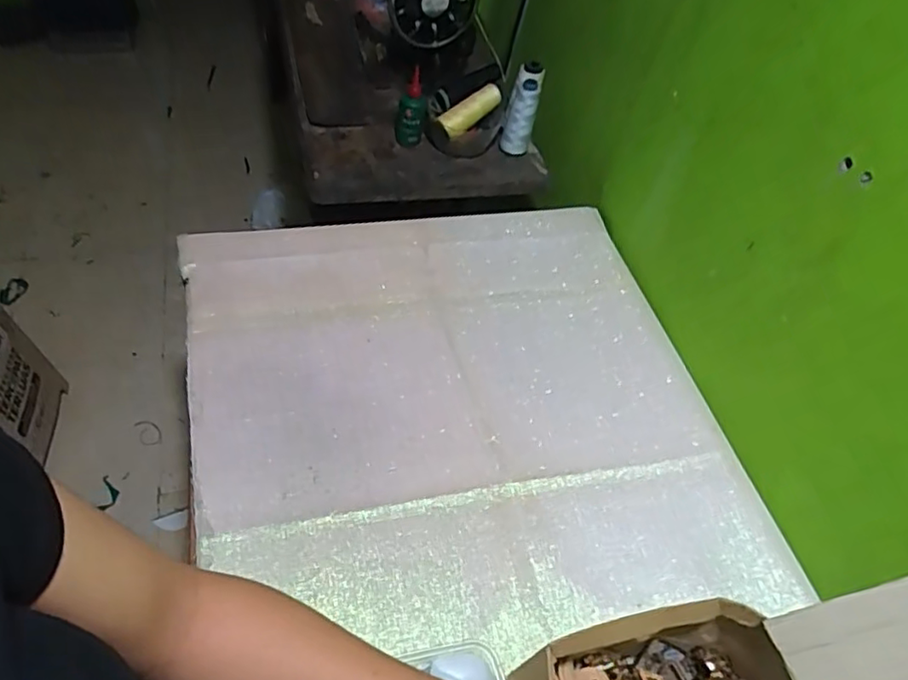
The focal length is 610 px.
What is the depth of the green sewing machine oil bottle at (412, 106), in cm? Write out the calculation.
Endpoints: (418, 66), (405, 147)
Actual span ≈ 12.8 cm
Span in the image = √((418 − 405)² + (147 − 66)²) = 82 px
Depth = focal length × actual span / span in the image = 610 × 12.8 / 82 = 95.2 cm
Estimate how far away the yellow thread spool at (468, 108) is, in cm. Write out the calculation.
Endpoints: (443, 130), (501, 91)
Actual span ≈ 10.9 cm
Span in the image = √((501 − 443)² + (130 − 91)²) = 70 px
Depth = focal length × actual span / span in the image = 610 × 10.9 / 70 = 95.0 cm
